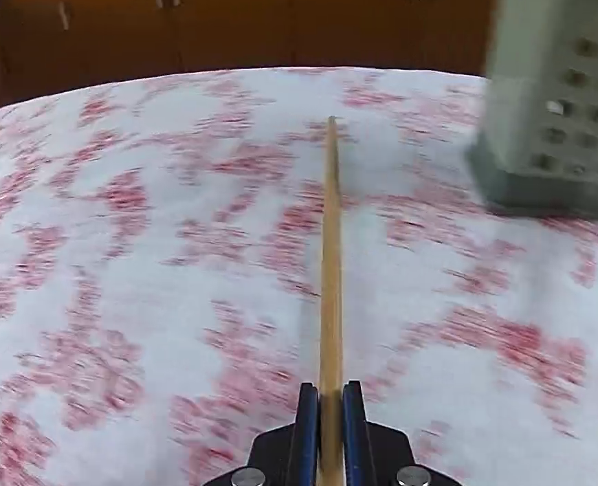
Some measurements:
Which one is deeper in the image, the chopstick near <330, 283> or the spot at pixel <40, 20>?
spot at pixel <40, 20>
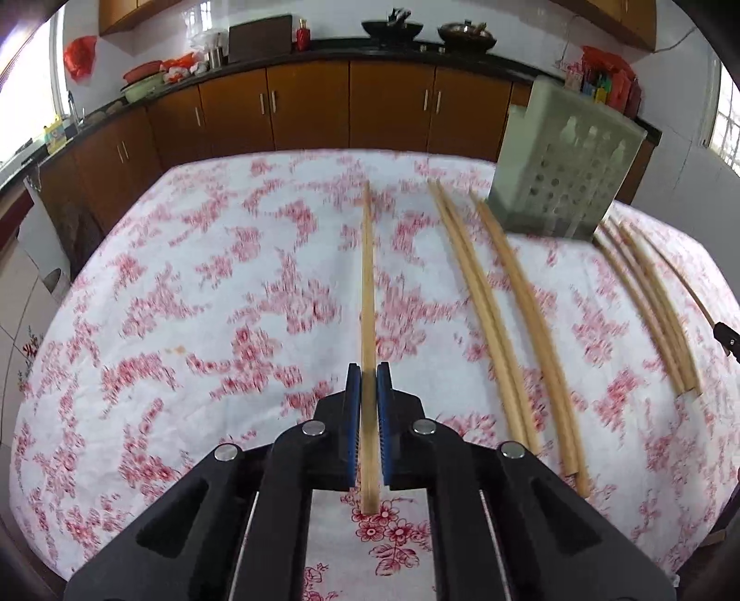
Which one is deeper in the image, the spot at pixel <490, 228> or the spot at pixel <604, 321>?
spot at pixel <490, 228>
